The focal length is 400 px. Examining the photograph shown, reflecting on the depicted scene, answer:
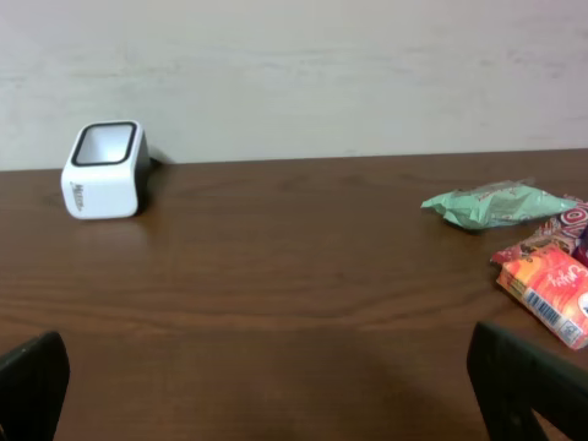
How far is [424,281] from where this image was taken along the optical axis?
1.225 ft

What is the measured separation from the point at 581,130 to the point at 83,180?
2.263ft

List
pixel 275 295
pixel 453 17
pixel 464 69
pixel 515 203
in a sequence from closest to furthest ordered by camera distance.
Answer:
pixel 275 295, pixel 515 203, pixel 453 17, pixel 464 69

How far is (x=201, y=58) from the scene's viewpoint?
1.750 ft

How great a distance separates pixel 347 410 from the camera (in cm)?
26.3

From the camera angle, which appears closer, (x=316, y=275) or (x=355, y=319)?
(x=355, y=319)

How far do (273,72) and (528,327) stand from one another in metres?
0.42

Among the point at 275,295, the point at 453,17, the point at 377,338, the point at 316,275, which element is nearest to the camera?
the point at 377,338

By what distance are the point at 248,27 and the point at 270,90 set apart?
0.09 meters

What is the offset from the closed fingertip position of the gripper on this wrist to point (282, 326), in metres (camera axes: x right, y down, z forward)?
(-0.002, 0.052, 0.231)

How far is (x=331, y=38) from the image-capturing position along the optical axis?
0.53 m

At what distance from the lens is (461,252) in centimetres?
40.8

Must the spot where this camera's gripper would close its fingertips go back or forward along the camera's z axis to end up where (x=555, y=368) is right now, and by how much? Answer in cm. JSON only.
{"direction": "back", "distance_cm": 2.0}

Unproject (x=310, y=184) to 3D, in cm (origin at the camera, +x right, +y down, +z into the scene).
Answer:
(2.1, -4.9, 54.4)

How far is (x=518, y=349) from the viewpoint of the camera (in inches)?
3.26

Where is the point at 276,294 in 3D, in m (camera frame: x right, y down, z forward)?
(-0.017, 0.066, 0.357)

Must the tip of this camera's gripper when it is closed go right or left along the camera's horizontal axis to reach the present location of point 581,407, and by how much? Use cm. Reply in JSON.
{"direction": "right", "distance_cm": 5.5}

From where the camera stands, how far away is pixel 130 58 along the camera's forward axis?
52.9 centimetres

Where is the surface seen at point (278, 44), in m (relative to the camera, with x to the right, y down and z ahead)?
(-0.021, -0.235, 0.530)

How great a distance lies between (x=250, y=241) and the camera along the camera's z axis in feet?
1.40

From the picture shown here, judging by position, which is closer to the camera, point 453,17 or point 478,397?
point 478,397

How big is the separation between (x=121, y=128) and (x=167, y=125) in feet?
0.29

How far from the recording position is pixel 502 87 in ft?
1.88

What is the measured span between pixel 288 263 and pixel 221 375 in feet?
0.46

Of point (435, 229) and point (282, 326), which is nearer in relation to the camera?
point (282, 326)

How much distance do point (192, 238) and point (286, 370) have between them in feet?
0.66

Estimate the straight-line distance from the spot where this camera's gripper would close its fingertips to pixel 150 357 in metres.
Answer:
0.24
